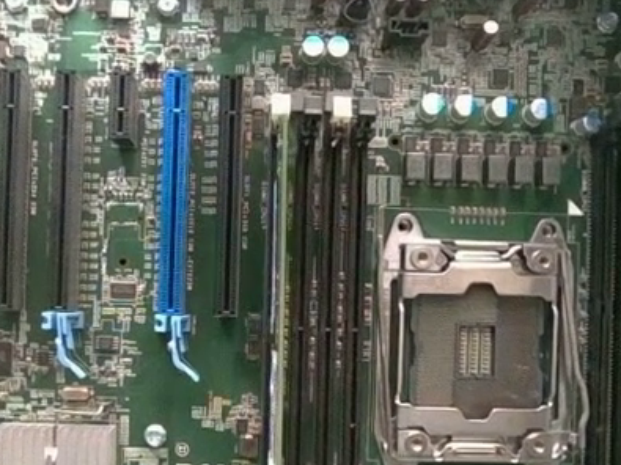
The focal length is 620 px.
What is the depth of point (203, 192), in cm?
23.6
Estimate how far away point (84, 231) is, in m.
0.236
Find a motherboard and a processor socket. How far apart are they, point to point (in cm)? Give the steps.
Motherboard: at (183, 261), depth ≈ 23.1 cm
Processor socket: at (477, 363), depth ≈ 23.5 cm
Difference across the image ≈ 11.8 cm
Depth difference = 23.5 - 23.1 = 0.4 cm
Straight-line distance = sqrt(difference across the image^2 + depth difference^2) = sqrt(11.8^2 + 0.4^2) = 11.8 cm
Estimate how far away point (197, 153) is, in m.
0.237
